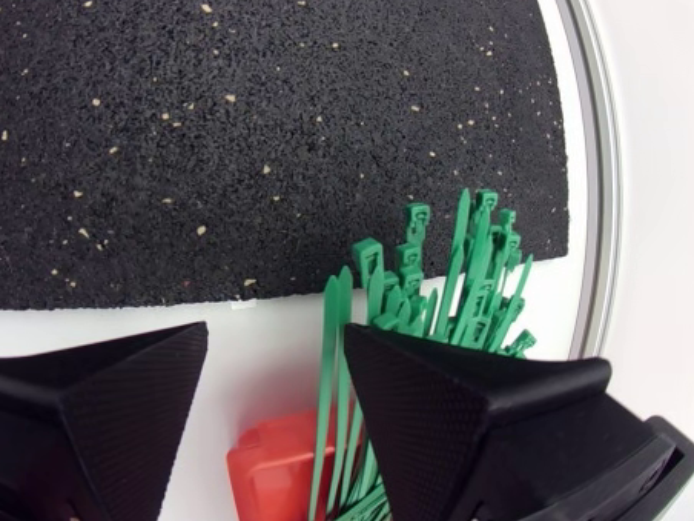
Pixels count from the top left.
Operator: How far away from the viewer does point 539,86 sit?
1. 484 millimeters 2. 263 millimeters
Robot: 2.
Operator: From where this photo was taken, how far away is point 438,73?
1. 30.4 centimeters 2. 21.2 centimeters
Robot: 2.
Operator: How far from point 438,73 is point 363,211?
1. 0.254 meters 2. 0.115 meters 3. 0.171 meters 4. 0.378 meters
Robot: 2.
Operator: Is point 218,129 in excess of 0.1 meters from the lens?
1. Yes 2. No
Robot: 1.
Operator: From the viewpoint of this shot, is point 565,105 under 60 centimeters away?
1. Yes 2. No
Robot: 1.
